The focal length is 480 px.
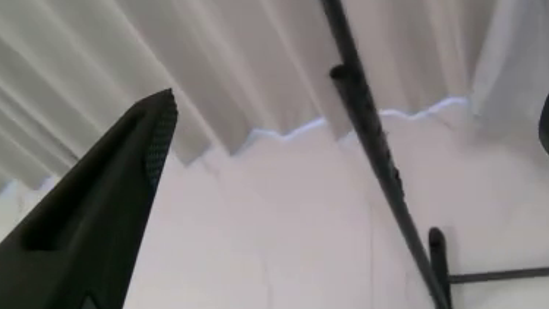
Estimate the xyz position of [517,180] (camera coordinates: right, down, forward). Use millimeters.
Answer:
(605, 67, 1136)

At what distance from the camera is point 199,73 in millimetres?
1332

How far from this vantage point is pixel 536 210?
107.6 centimetres

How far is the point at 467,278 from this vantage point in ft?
3.43

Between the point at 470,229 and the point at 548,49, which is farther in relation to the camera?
the point at 470,229

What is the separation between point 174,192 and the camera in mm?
1595

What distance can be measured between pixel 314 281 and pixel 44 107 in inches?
38.15

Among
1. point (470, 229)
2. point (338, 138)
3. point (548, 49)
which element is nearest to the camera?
point (548, 49)

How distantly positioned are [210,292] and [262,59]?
63.8 centimetres

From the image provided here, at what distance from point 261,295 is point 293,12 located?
71.4cm

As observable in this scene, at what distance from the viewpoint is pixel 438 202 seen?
1.19 metres

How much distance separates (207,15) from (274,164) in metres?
0.52

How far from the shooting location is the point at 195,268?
137.6 centimetres

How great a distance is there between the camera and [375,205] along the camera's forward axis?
126.2cm

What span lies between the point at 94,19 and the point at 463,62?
0.95 metres

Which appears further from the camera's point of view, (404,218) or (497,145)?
(497,145)

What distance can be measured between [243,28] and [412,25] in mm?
430

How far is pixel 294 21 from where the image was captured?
1150 millimetres

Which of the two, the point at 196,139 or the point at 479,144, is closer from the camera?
the point at 479,144

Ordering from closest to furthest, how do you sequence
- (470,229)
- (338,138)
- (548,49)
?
(548,49)
(470,229)
(338,138)

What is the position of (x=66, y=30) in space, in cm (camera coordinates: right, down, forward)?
(-52.5, -31.8, 123.1)

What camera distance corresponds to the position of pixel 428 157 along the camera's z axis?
1285mm

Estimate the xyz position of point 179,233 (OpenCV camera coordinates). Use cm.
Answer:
(-28.1, 23.5, 148.0)
